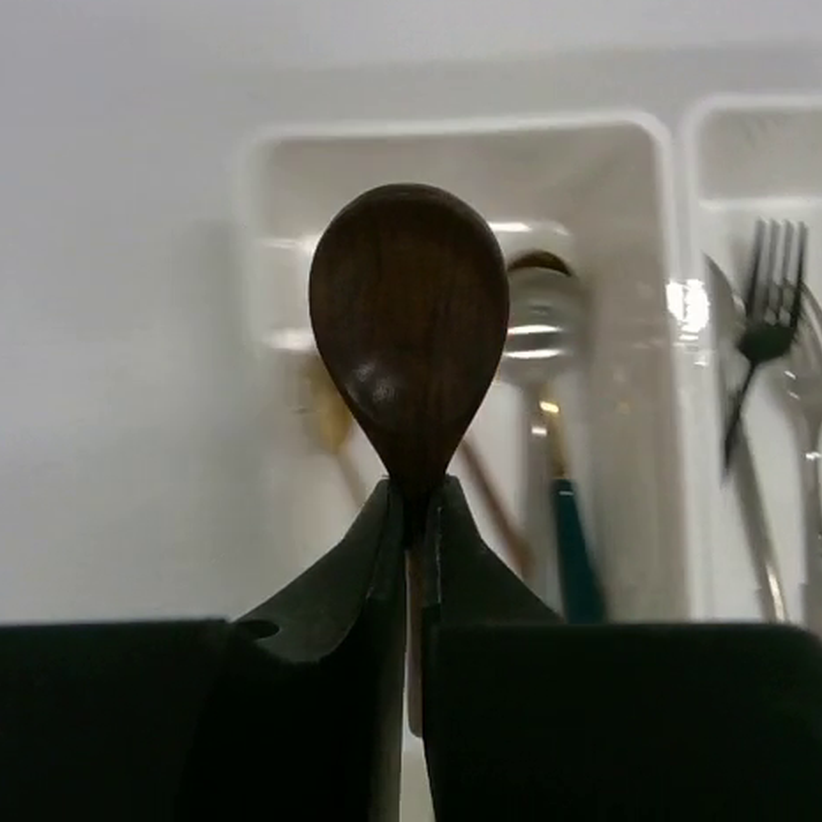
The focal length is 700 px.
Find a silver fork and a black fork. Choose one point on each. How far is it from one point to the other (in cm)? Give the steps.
Silver fork: pixel (815, 370), depth ≈ 32.6 cm
Black fork: pixel (775, 287), depth ≈ 31.5 cm
Gap in the image plane ≈ 4.4 cm
Depth gap = 32.6 - 31.5 = 1.1 cm
Total distance = √(gap in the image plane² + depth gap²) = √(4.4² + 1.1²) = 4.5 cm
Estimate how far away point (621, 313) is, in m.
0.27
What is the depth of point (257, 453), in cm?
30.9
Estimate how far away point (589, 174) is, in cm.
26.1
